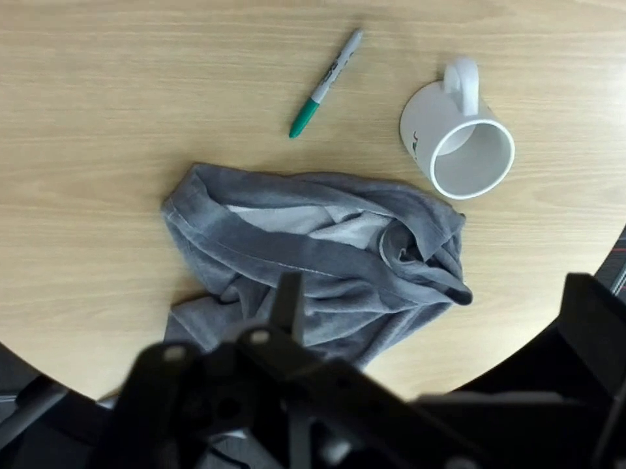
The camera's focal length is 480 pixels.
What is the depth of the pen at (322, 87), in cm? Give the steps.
True size ≈ 13.3 cm
Endpoints: (290, 136), (361, 30)
Size in the image = sqrt((361 - 290)^2 + (136 - 30)^2) = 128 px
Distance = focal length * true size / size in the image = 480 * 13.3 / 128 = 49.9 cm
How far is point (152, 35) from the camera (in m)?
0.457
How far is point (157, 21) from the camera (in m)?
0.451
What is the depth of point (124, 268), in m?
0.606
